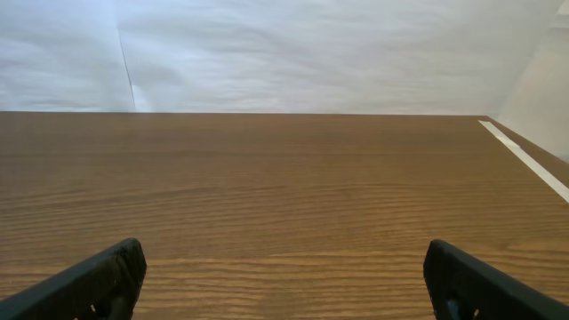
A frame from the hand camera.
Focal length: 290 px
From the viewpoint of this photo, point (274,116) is 61.8 cm away.
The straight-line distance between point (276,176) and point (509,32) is 55.9 cm.
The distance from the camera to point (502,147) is 55.5 cm.
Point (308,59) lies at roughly 57.1 cm from the camera.
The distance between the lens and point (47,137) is 49.8 cm.
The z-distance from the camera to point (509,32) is 57.6 cm.
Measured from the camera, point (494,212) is 39.1 cm away.
